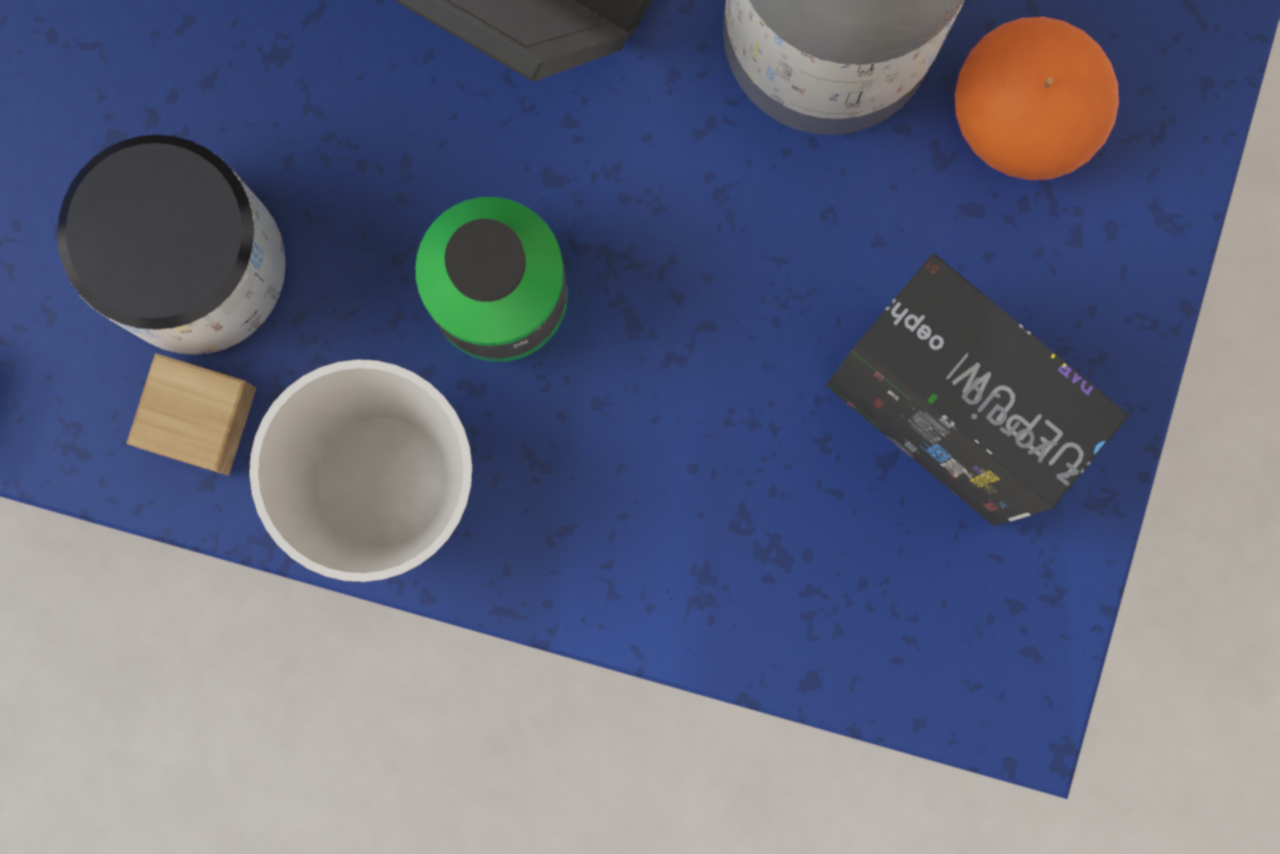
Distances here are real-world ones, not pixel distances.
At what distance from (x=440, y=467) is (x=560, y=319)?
78 mm

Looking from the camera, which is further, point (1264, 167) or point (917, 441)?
point (1264, 167)

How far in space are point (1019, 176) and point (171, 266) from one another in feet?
1.118

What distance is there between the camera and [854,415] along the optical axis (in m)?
1.249

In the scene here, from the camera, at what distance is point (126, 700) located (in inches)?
78.89

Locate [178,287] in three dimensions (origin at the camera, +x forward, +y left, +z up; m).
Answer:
(1.142, 0.173, 0.052)

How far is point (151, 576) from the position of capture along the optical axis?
79.11 inches

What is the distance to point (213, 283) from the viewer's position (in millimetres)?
1142

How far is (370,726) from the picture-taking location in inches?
78.85

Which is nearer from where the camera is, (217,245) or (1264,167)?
(217,245)

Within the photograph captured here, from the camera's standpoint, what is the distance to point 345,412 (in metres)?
1.221

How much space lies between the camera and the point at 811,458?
1.248m

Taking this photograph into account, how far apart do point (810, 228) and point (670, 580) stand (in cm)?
15.6

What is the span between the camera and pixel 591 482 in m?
1.247

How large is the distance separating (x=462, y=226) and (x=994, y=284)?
242 mm

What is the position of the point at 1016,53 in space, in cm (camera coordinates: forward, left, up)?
(120.2, -14.8, 14.7)

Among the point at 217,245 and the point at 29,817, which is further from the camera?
the point at 29,817
